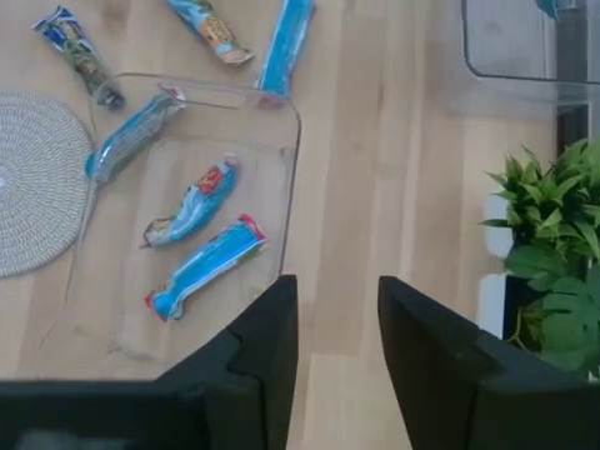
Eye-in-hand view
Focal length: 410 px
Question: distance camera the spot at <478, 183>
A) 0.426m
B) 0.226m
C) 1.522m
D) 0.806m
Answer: A

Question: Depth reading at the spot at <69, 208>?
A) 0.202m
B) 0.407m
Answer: B

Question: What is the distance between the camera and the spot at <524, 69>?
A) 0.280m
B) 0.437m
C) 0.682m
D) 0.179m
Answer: B

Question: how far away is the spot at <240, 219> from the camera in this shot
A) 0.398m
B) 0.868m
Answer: A

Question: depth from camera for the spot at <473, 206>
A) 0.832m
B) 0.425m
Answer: B

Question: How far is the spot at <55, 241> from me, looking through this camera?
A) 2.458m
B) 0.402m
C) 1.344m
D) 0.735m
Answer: B

